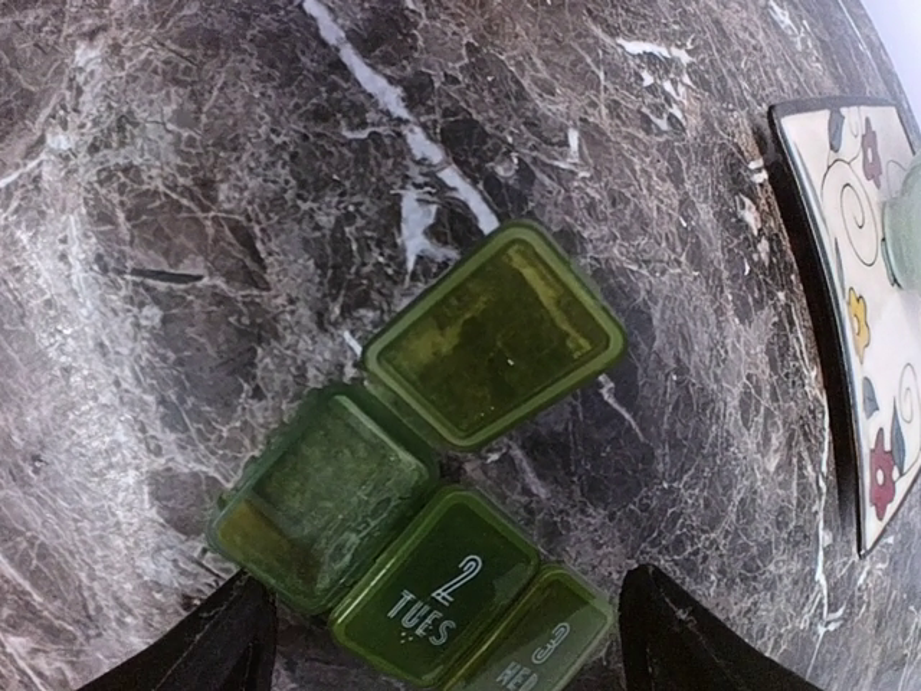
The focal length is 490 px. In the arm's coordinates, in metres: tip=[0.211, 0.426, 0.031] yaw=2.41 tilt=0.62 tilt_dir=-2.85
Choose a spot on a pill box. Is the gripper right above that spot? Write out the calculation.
Pill box: pixel (418, 504)
Spot straight below the gripper: (448, 596)
Gap right in the picture ≈ -0.007 m
Gap up in the picture ≈ 0.022 m
Picture right, in the arm's axes = (cos(yaw), sin(yaw)) = (cos(2.41), sin(2.41)) = (-0.744, 0.668)
Picture up, in the arm's axes = (-sin(yaw), cos(yaw)) = (-0.668, -0.744)
Move = gap right * picture right + gap up * picture up = -0.007 * (-0.744, 0.668) + 0.022 * (-0.668, -0.744) = (-0.009, -0.021) m
Goal = tip + move = (0.211, 0.426) + (-0.009, -0.021) = (0.202, 0.405) m
Length of the move = sqrt((-0.009)^2 + (-0.021)^2) = 0.023 m
Lined up (within 0.02 m)? 0.023 >= 0.02, so no
